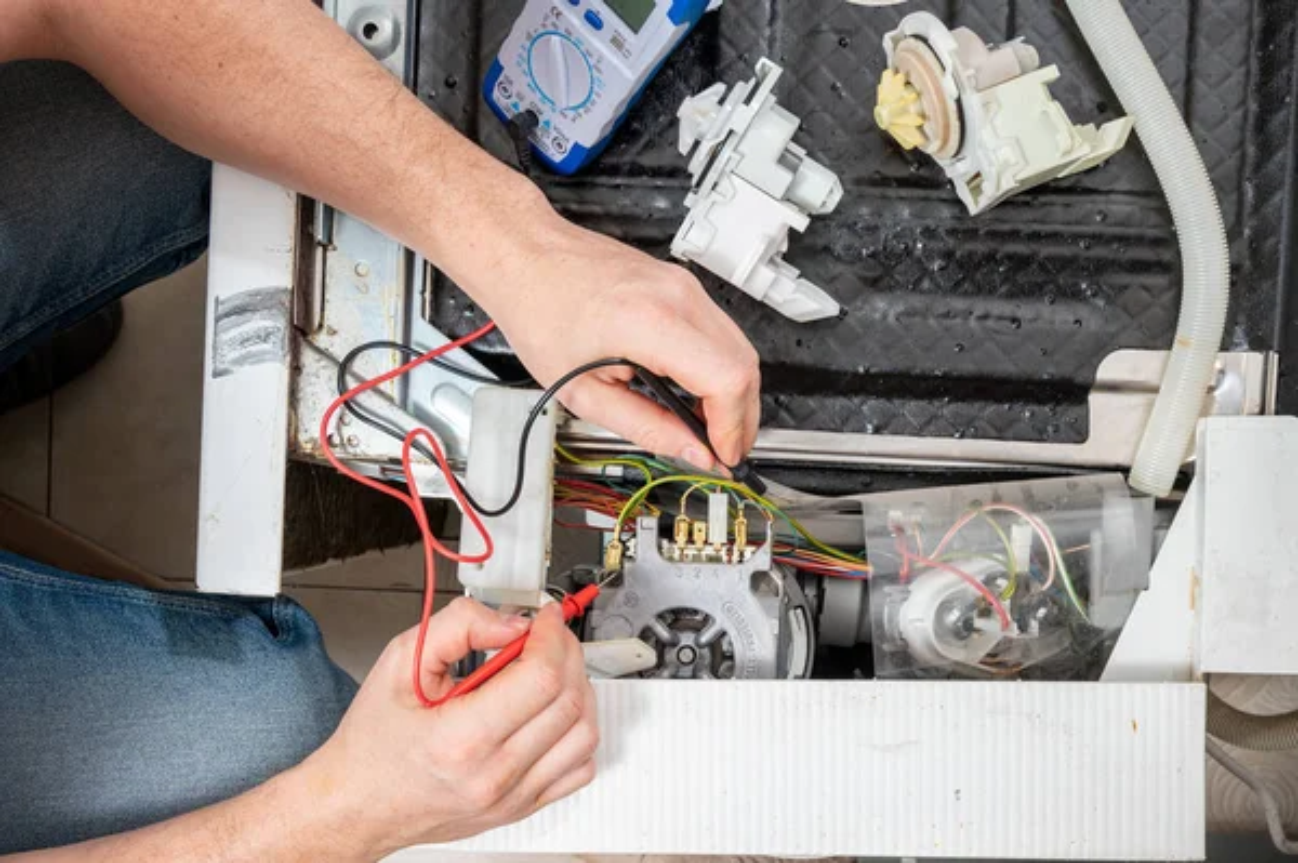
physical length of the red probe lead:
120 millimetres
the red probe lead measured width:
9 millimetres
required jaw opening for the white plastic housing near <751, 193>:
95 millimetres
